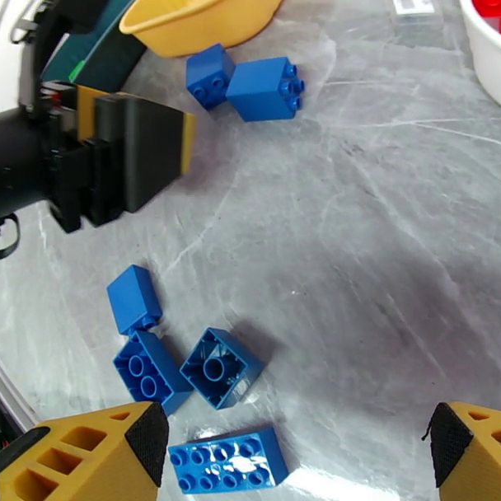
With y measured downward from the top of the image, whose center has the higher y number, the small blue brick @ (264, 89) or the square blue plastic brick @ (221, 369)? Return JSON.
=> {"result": "the square blue plastic brick"}
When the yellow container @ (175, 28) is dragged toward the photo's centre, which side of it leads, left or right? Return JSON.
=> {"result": "right"}
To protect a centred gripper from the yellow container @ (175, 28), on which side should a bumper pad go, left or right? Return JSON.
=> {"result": "left"}
